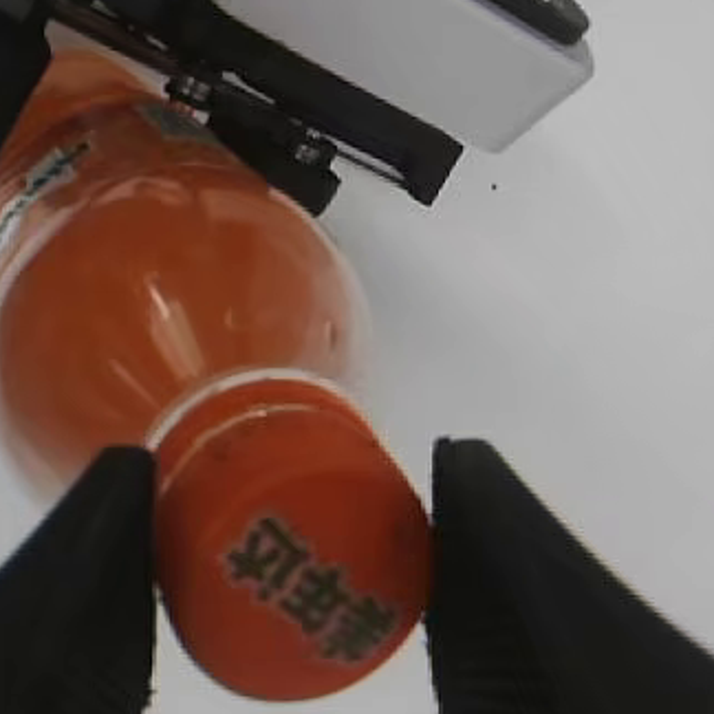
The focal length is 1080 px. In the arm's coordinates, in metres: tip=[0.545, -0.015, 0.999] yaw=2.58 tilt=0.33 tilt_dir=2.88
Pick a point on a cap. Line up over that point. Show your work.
Cap: at (298, 560)
Going straight down, the gripper lands at: (296, 528)
Gap right in the image ≈ -0.002 m
Gap up in the image ≈ 0.002 m
Image right, in the arm's axes = (cos(yaw), sin(yaw)) = (cos(2.58), sin(2.58)) = (-0.846, 0.533)
Image up, in the arm's axes = (-sin(yaw), cos(yaw)) = (-0.533, -0.846)
Move = gap right * image right + gap up * image up = -0.002 * (-0.846, 0.533) + 0.002 * (-0.533, -0.846) = (0.001, -0.003) m
Target = tip + move = (0.545, -0.015) + (0.001, -0.003) = (0.546, -0.018) m
Distance to move = sqrt(0.001^2 + (-0.003)^2) = 0.003 m
Lined up before moving (within 0.02 m)? 0.003 < 0.02, so yes
